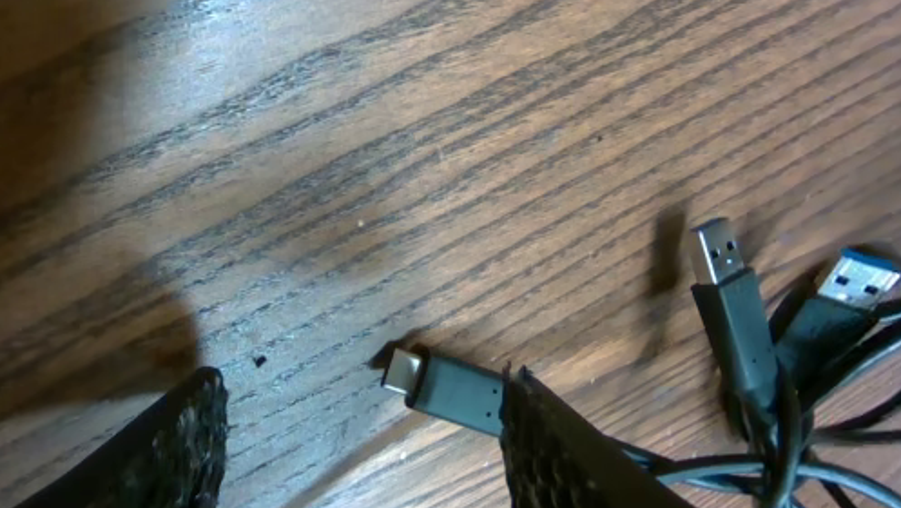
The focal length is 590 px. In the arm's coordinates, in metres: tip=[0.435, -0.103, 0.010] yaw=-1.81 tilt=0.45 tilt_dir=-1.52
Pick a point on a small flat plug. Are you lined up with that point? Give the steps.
Small flat plug: pixel (445, 392)
Going straight down, the gripper lands at: (328, 345)
Gap right in the image ≈ 0.025 m
Gap up in the image ≈ -0.017 m
Image right, in the arm's axes = (cos(yaw), sin(yaw)) = (cos(-1.81), sin(-1.81)) = (-0.237, -0.972)
Image up, in the arm's axes = (-sin(yaw), cos(yaw)) = (0.972, -0.237)
Move = gap right · image right + gap up · image up = 0.025 · (-0.237, -0.972) + (-0.017) · (0.972, -0.237) = (-0.022, -0.020) m
Goal = tip + move = (0.435, -0.103) + (-0.022, -0.020) = (0.413, -0.123) m
Distance to move = √((-0.022)² + (-0.020)²) = 0.030 m
Lined up (within 0.02 m)? 0.030 ≥ 0.02, so no
